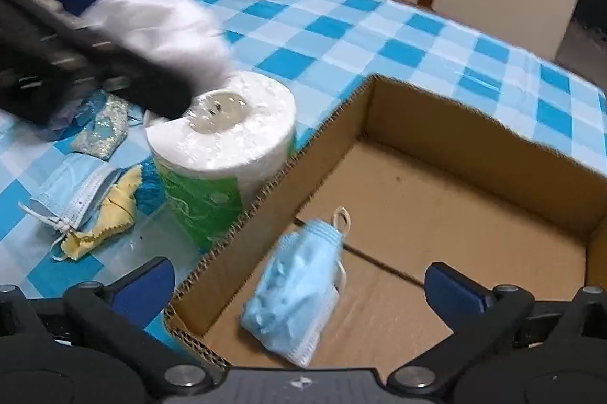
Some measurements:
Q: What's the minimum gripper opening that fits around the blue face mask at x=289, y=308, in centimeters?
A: 5.0 cm wide.
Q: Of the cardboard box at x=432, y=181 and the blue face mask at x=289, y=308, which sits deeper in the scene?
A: The cardboard box is deeper.
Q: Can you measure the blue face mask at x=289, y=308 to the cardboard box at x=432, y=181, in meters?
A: About 0.176 m.
